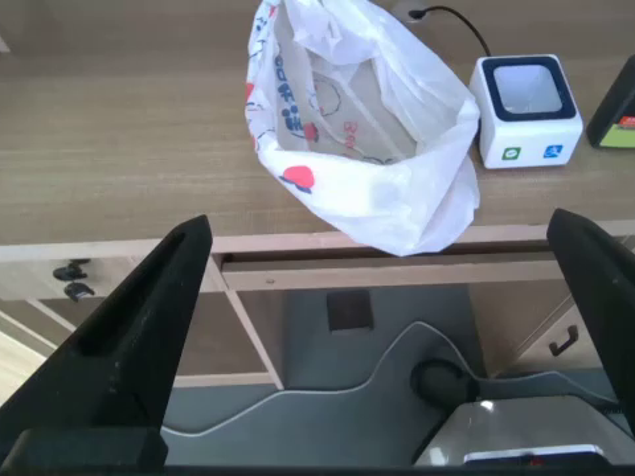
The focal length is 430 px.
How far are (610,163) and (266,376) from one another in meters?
0.78

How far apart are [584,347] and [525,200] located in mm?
569

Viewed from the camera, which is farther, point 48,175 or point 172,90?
point 172,90

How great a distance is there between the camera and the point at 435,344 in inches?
42.65

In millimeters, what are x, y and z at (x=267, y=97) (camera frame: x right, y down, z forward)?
(-46, -131, 416)

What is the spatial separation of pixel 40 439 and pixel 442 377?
3.531 ft

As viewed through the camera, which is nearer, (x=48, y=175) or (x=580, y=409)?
(x=48, y=175)

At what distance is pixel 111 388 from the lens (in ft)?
0.25

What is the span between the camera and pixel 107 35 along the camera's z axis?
25.72 inches

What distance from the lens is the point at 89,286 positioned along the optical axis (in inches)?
20.50

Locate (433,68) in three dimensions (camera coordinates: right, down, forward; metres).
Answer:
(0.138, -0.202, 0.522)

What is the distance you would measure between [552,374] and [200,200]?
0.97 metres

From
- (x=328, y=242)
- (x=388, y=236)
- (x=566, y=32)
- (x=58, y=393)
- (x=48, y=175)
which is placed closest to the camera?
(x=58, y=393)

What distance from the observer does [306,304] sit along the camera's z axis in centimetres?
116.2

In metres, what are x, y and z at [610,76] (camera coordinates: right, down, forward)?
(0.386, -0.213, 0.563)

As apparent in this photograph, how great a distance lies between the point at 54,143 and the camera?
0.53 meters

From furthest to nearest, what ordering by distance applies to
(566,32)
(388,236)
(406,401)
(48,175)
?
(406,401) > (566,32) > (48,175) > (388,236)

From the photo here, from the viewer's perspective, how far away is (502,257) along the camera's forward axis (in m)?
0.53

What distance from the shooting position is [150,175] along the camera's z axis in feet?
1.61

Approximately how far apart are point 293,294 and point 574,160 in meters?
0.82

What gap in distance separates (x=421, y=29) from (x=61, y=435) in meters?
0.69

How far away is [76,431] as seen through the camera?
0.07 m

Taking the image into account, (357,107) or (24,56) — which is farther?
(24,56)
